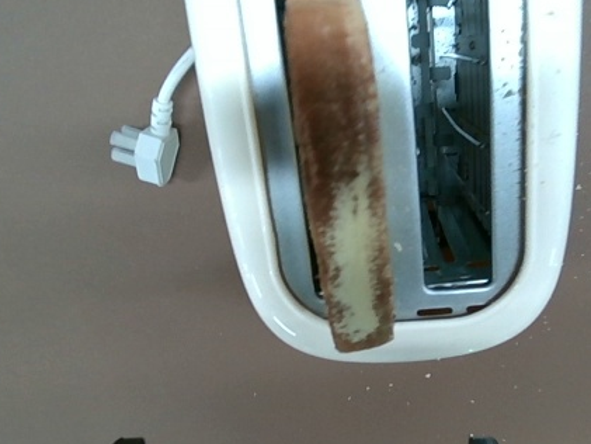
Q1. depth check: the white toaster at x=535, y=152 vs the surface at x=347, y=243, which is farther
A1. white toaster at x=535, y=152

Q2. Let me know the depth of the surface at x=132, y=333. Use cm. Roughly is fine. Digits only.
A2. 41

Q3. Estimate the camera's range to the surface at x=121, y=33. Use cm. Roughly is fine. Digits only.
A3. 34

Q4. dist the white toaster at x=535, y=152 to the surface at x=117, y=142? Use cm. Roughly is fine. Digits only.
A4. 25

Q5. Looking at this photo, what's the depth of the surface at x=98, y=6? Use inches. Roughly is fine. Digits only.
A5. 13

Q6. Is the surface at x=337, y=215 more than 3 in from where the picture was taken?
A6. yes

